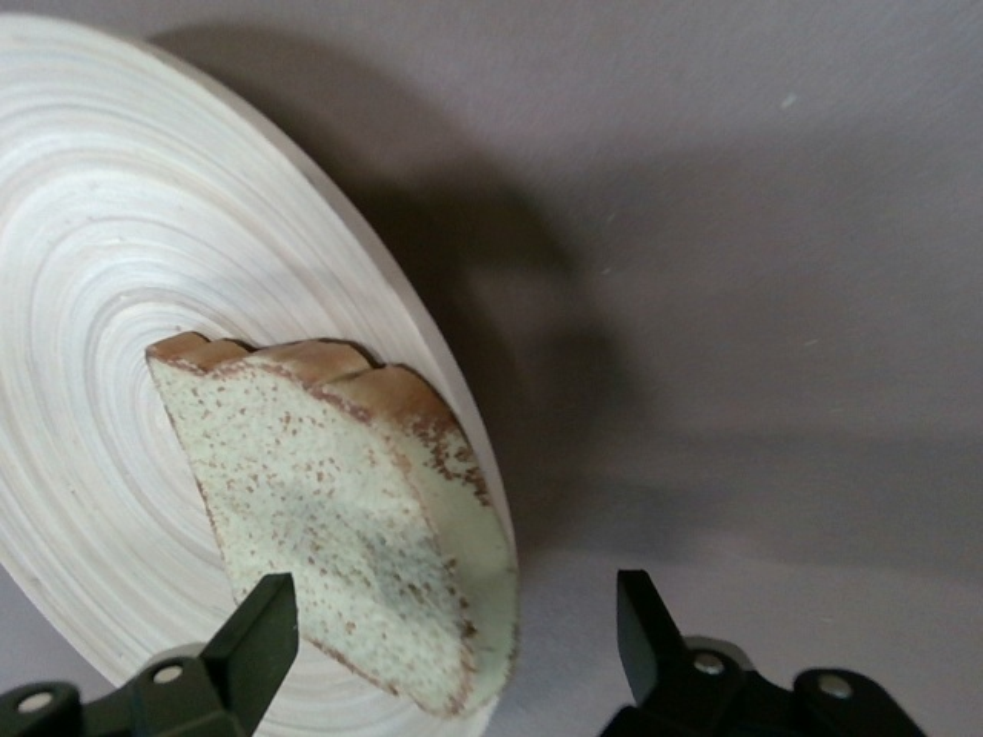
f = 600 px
- The bread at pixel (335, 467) is how far from the camera?
(1) 5.6 centimeters
(2) 8.0 centimeters
(3) 11.5 centimeters
(4) 16.5 centimeters
- 4
- The plate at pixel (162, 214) is how far from the camera?
(1) 11.6 centimeters
(2) 31.4 centimeters
(3) 51.6 centimeters
(4) 19.1 centimeters
- 4
- How far must the end effector travel sideways and vertically to aim directly at the plate?
(1) right: 9.7 centimeters, then down: 10.7 centimeters
(2) left: 9.7 centimeters, then down: 10.7 centimeters
(3) right: 9.7 centimeters, then up: 10.7 centimeters
(4) left: 9.7 centimeters, then up: 10.7 centimeters
- 4
